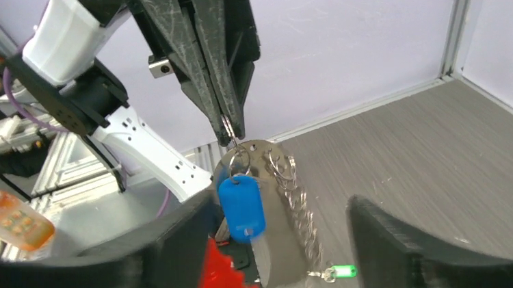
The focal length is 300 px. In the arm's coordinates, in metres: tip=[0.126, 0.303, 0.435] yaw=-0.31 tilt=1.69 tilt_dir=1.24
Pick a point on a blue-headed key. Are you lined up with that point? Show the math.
Blue-headed key: pixel (241, 207)
Going straight down, the gripper lands: below the image
Offset right in the image ≈ -0.022 m
Offset up in the image ≈ 0.003 m
Image right, in the arm's axes = (cos(yaw), sin(yaw)) = (cos(-0.31), sin(-0.31)) = (0.952, -0.305)
Image up, in the arm's axes = (-sin(yaw), cos(yaw)) = (0.305, 0.952)
Move = offset right × image right + offset up × image up = -0.022 × (0.952, -0.305) + 0.003 × (0.305, 0.952) = (-0.020, 0.010) m
New position = tip + move = (0.126, 0.303) + (-0.020, 0.010) = (0.106, 0.313) m
Distance to move = √((-0.020)² + 0.010²) = 0.022 m
Lined up (within 0.02 m)? 0.022 ≥ 0.02, so no
